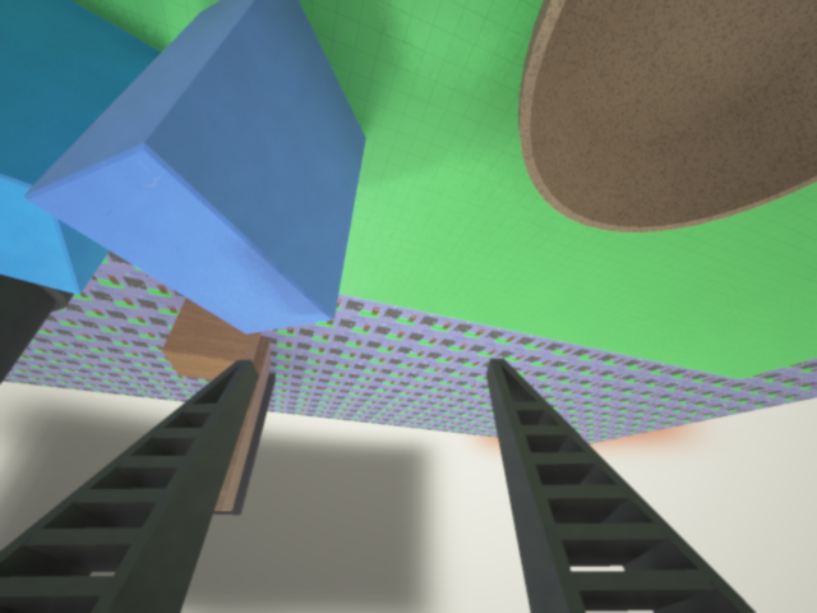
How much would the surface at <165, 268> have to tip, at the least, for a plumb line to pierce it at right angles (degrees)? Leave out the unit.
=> 0
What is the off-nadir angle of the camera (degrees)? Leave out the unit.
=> 58
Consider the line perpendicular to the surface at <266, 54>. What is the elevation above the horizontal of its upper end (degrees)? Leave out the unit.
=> 0
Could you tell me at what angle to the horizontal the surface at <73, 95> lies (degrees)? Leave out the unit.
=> 90
